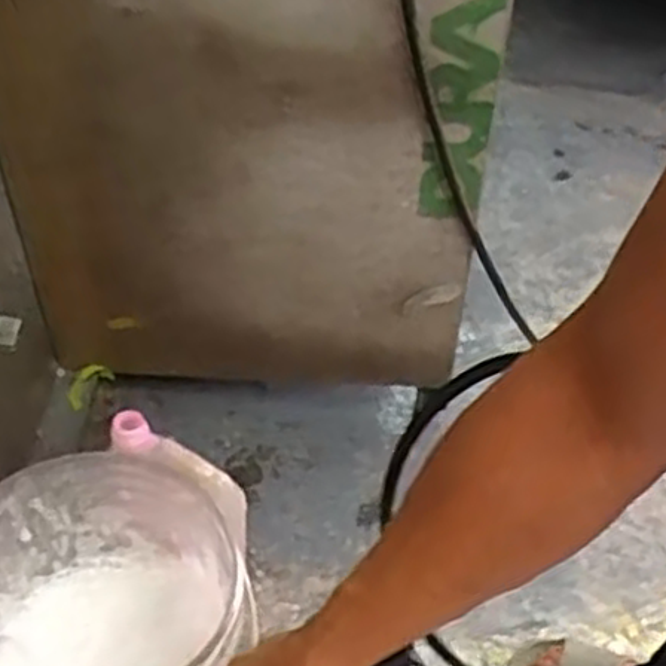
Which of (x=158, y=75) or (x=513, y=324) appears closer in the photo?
(x=158, y=75)

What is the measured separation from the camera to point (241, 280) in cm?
145.4

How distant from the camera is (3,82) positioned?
125.8 centimetres

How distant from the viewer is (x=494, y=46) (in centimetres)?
120.5

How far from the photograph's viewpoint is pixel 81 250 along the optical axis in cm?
139.8

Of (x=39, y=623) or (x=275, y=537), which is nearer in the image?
(x=39, y=623)

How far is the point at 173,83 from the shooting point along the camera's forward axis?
1.234m

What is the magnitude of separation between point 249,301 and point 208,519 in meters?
0.441

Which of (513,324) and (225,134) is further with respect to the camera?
(513,324)

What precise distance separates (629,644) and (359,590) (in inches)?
42.56

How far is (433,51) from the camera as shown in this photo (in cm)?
119.1

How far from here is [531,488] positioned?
0.480m

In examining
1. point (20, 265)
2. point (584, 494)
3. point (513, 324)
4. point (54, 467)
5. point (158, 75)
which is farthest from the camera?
point (513, 324)

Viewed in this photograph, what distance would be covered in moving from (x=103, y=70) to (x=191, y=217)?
8.99 inches

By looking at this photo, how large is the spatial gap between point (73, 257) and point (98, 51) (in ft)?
1.017

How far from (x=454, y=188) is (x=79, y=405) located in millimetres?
664

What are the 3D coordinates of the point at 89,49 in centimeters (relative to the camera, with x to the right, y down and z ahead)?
(-27.3, -31.4, 119.9)

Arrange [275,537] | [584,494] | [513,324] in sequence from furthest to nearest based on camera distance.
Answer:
[513,324]
[275,537]
[584,494]

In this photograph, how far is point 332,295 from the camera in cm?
147.2

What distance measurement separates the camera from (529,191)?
2.182 m

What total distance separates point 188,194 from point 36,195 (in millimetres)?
190

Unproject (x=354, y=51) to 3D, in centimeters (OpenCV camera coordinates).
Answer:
(2.5, -31.3, 119.3)

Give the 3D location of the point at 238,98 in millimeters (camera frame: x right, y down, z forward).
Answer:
(-110, -272, 1245)
